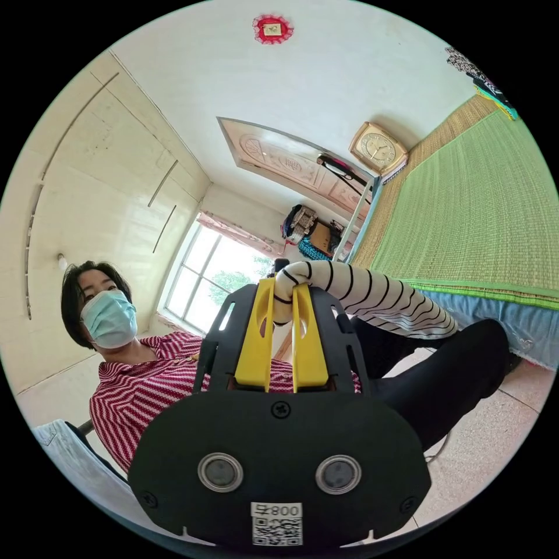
What's the range from the camera to pixel (184, 293)?
A: 3063 cm
B: 301 cm
C: 653 cm
D: 1414 cm
B
Can you estimate how far pixel (203, 174) is from pixel (309, 144)?
A: 102 cm
B: 208 cm
B
How far does pixel (184, 293) sit from pixel (220, 241)?
A: 260 cm
B: 67 cm
C: 514 cm
D: 132 cm
D
From the camera's point of view, is pixel (184, 189) more than 500 cm away?
A: Yes
B: No
B
